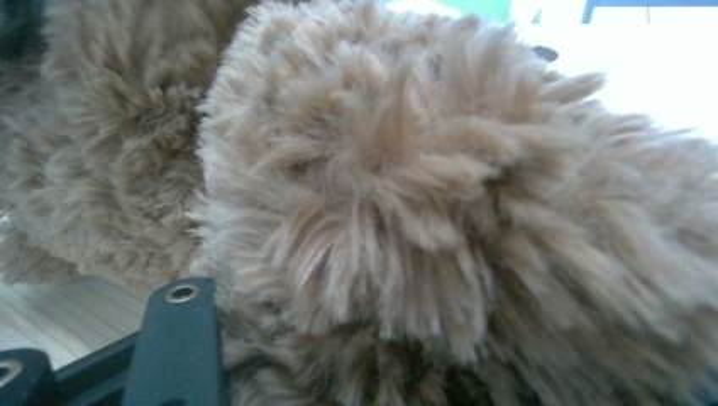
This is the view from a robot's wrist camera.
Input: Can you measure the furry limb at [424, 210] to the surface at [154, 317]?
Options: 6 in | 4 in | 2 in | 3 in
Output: 2 in
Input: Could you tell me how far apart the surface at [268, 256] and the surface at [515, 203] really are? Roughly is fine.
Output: 2 in
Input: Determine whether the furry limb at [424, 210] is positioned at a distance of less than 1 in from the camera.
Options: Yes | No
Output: No
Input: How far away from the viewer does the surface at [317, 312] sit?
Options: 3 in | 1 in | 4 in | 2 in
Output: 3 in
